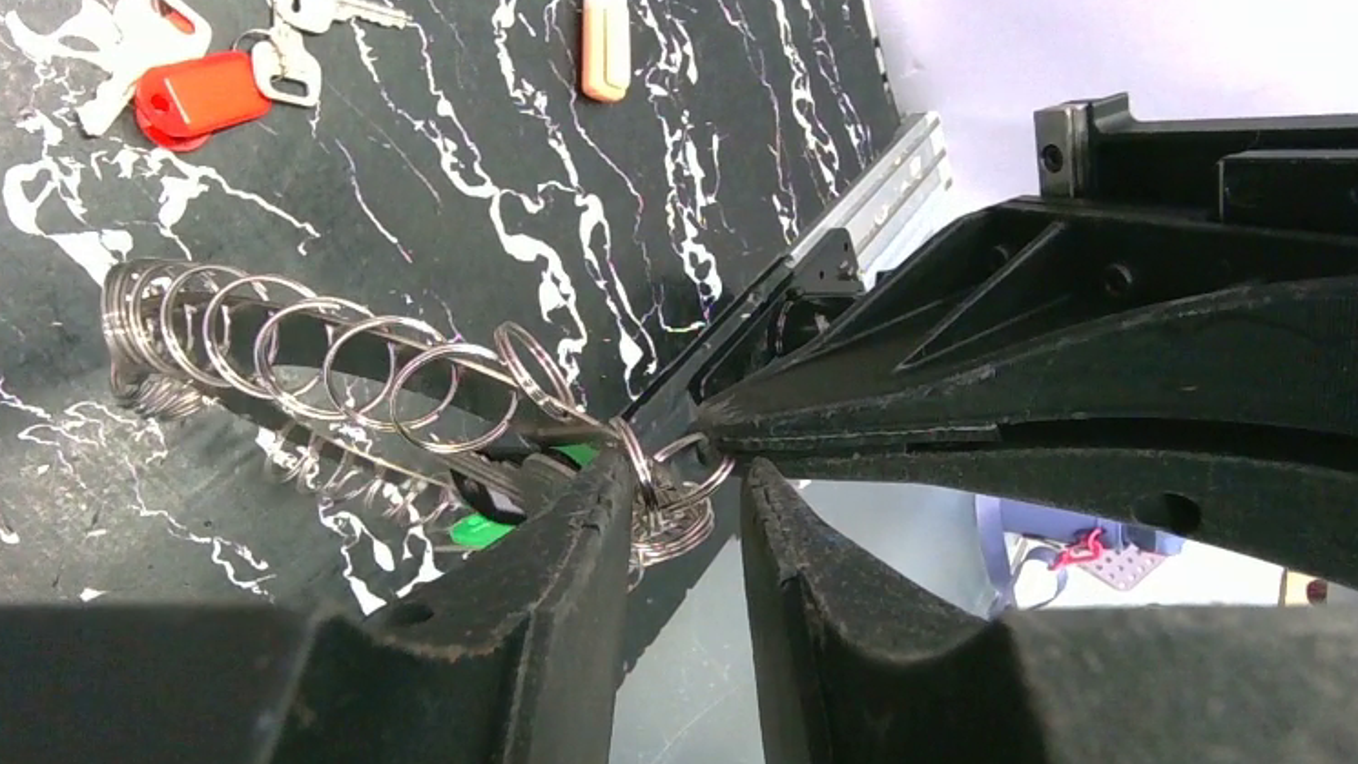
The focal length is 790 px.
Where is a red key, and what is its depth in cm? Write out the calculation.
Position in the image: (195, 97)
Endpoints: (137, 112), (254, 83)
Size in pixels = sqrt((254 - 137)^2 + (112 - 83)^2) = 121 px
Physical size: about 3.9 cm
Distance = focal length * physical size / size in pixels = 790 * 3.9 / 121 = 25.5 cm
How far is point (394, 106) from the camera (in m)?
0.317
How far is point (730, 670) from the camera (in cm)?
51.7
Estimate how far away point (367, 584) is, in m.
0.320
